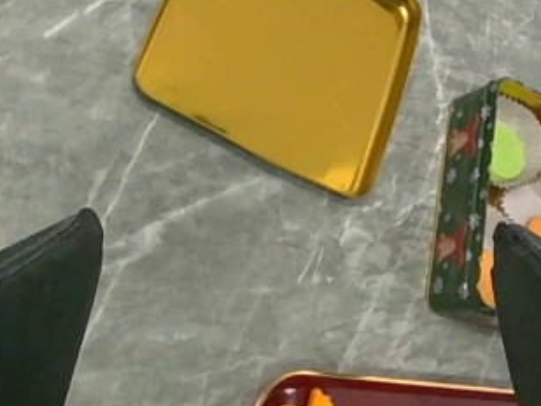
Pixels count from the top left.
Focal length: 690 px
**Need the closer of pixel (412, 324) and pixel (58, 254) to the camera.
(a) pixel (58, 254)
(b) pixel (412, 324)**
a

**What distance is pixel (412, 165) from the camera at?
(a) 244 mm
(b) 497 mm**
b

**Farther one, pixel (403, 289) or pixel (154, 277)?
(a) pixel (403, 289)
(b) pixel (154, 277)**
a

**depth of pixel (97, 34)
(a) 91 mm
(b) 250 mm
(c) 151 mm
(d) 415 mm**
d

